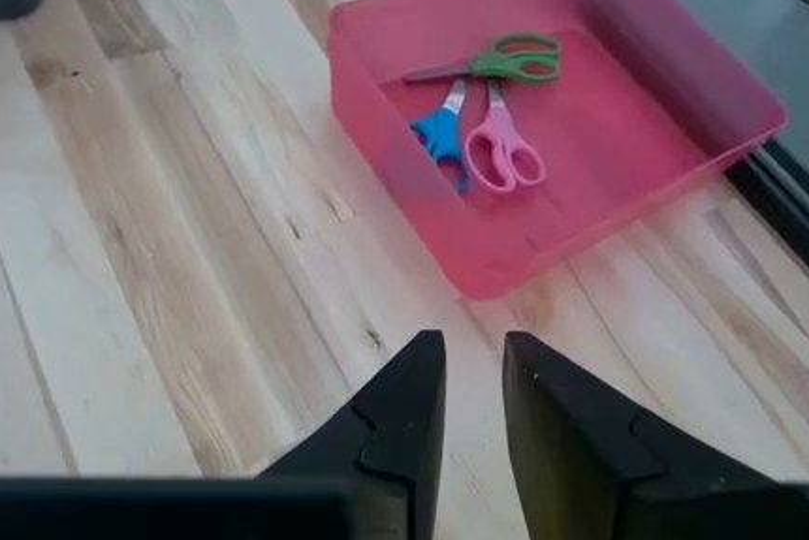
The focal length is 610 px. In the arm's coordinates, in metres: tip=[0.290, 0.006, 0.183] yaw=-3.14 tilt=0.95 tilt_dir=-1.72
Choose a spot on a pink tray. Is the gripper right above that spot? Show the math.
Pink tray: pixel (642, 79)
Spot straight below the gripper: (346, 530)
Gap right in the picture ≈ 0.209 m
Gap up in the picture ≈ 0.331 m
Picture right, in the arm's axes = (cos(yaw), sin(yaw)) = (cos(-3.14), sin(-3.14)) = (-1.000, -0.002)
Picture up, in the arm's axes = (-sin(yaw), cos(yaw)) = (0.002, -1.000)
Move = gap right × picture right + gap up × picture up = 0.209 × (-1.000, -0.002) + 0.331 × (0.002, -1.000) = (-0.208, -0.331) m
New position = tip + move = (0.290, 0.006) + (-0.208, -0.331) = (0.082, -0.325) m
Distance to move = √((-0.208)² + (-0.331)²) = 0.391 m
Lined up (within 0.02 m)? 0.391 ≥ 0.02, so no
